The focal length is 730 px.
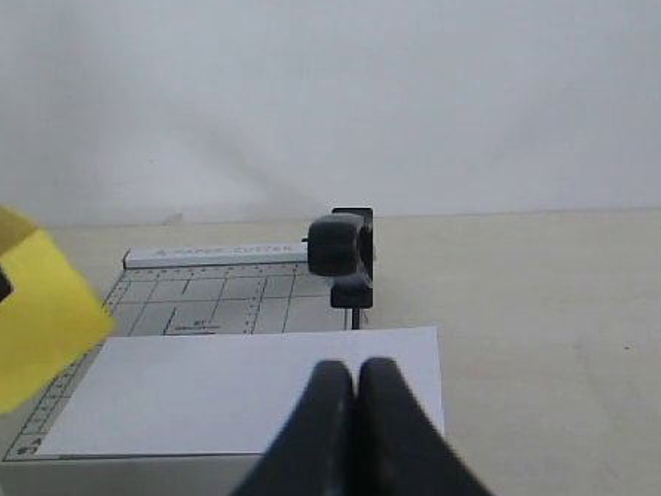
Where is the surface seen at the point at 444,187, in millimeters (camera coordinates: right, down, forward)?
(107, -56, 678)

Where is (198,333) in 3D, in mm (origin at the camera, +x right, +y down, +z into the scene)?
(-85, 55, 478)

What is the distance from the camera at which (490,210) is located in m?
0.684

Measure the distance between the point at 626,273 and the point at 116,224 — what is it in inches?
18.58

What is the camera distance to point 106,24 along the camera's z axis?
2.082ft

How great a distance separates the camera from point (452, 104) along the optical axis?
2.094 feet

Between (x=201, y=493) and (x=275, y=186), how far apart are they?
358mm

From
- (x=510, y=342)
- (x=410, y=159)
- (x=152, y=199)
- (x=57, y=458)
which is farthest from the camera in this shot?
(x=152, y=199)

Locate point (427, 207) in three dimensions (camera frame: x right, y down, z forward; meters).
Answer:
(0.092, -0.039, 0.689)

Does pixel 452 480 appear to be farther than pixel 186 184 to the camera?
No

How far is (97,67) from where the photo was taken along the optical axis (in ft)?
2.147

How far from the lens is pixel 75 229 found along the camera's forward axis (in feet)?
2.399

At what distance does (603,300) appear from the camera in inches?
21.17

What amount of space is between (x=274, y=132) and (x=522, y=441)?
0.366m

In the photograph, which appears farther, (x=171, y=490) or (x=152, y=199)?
(x=152, y=199)

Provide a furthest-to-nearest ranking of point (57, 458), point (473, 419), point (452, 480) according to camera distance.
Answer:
point (473, 419) → point (57, 458) → point (452, 480)

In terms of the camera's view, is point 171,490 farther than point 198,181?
No

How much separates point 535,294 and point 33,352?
1.214 feet

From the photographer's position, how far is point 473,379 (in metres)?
0.472

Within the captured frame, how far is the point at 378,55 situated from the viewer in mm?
623

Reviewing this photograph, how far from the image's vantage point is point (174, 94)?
0.659m

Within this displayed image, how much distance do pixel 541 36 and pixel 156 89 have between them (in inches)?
13.35
